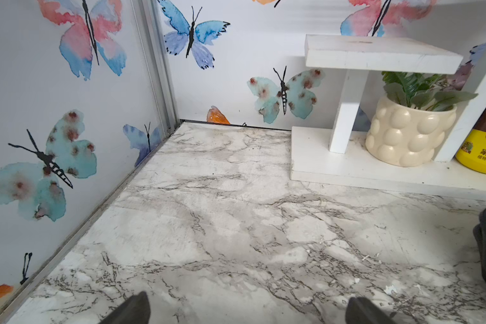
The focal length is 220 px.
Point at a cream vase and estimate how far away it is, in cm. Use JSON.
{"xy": [406, 133], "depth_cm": 29.8}
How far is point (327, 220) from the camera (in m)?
0.27
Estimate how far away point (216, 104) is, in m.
0.49
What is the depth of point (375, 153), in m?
0.34
